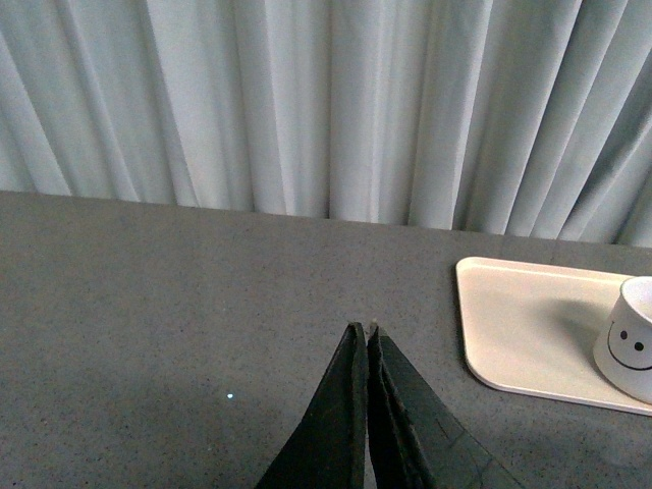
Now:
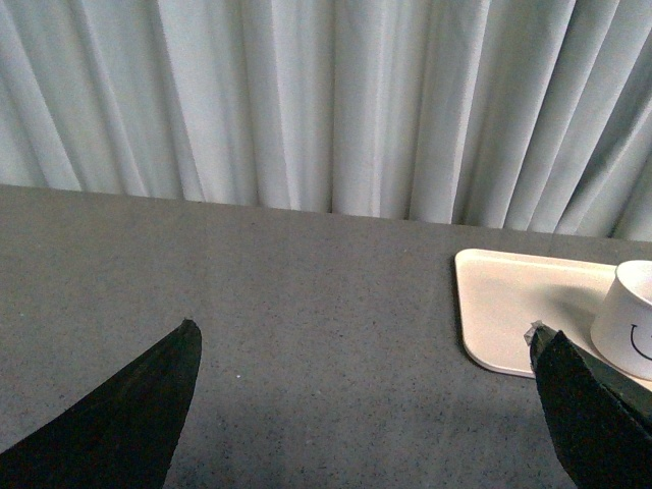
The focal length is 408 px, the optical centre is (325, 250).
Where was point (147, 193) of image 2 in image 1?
[138, 197]
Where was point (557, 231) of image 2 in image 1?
[561, 237]
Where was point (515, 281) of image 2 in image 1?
[519, 291]
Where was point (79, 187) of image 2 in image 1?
[69, 192]
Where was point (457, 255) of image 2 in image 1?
[458, 263]
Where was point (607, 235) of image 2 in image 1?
[612, 241]
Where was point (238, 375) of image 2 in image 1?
[230, 395]
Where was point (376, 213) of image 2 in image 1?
[375, 218]
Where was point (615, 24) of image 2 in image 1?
[624, 24]
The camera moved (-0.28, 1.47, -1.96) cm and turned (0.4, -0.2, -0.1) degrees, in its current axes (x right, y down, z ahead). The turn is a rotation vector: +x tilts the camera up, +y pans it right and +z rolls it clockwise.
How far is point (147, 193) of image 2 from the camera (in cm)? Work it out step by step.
Match in image 1: (138, 197)
Lens distortion: small
Corrected for the turn = (138, 197) rotated by (-0.4, 0.2, 0.1) degrees = (140, 200)
Shift in x = 140 − 147 = -7 px, too small to triangulate
Depth ≈ 75.9 cm
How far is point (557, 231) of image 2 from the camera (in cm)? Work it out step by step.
Match in image 1: (561, 237)
Lens distortion: small
Corrected for the turn = (561, 237) rotated by (-0.4, 0.2, 0.1) degrees = (563, 240)
Shift in y = 240 − 231 = 9 px, too small to triangulate
Depth ≈ 67.2 cm
